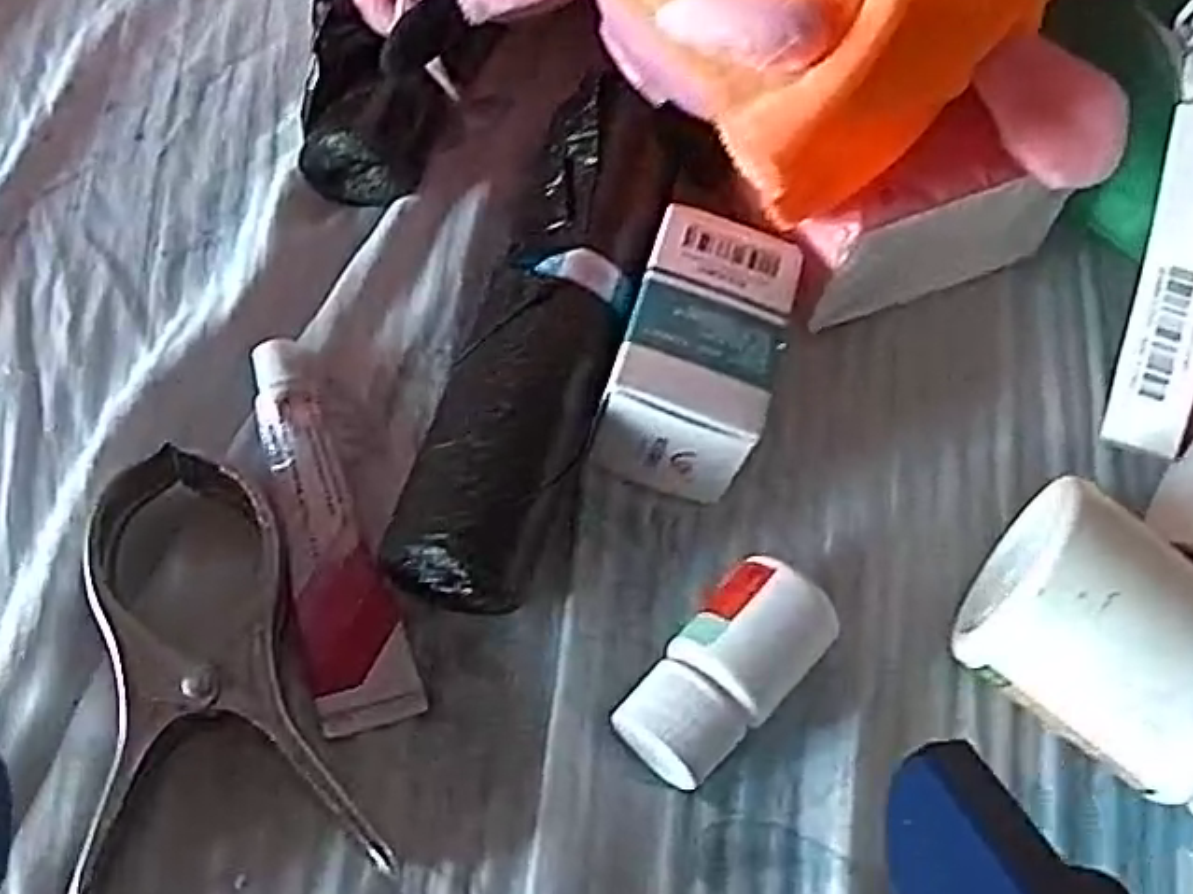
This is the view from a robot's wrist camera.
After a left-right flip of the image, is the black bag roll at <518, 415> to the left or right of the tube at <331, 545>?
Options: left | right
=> left
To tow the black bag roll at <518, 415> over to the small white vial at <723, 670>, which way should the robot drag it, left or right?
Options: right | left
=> right
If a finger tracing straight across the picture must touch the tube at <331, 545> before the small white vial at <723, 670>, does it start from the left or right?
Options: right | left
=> left
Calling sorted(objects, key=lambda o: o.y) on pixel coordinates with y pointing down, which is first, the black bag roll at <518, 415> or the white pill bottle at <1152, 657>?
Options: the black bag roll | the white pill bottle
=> the black bag roll
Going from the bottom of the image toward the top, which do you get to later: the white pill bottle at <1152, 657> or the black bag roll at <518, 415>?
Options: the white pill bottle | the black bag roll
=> the black bag roll
